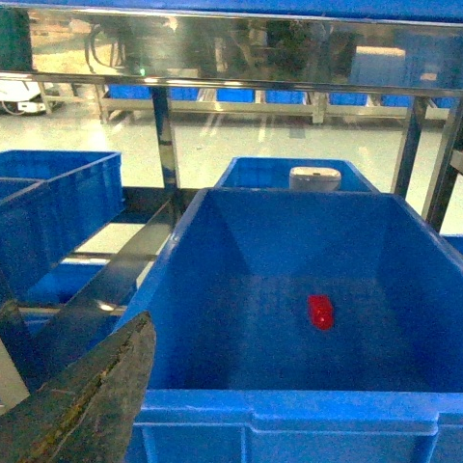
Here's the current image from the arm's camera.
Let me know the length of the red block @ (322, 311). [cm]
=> 5.7 centimeters
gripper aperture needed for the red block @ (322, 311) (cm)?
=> 3.8 centimeters
